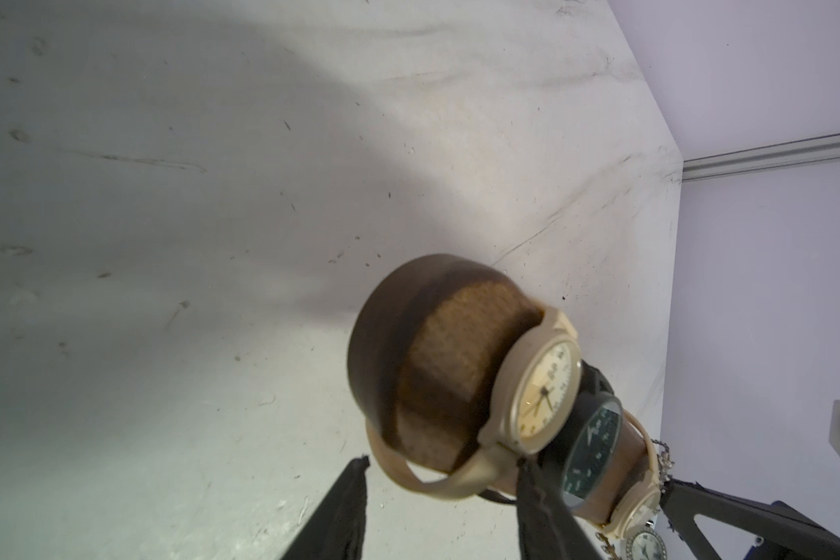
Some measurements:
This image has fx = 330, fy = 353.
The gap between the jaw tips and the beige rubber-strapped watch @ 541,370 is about 0.042 meters.
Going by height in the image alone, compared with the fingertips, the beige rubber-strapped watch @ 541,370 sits higher.
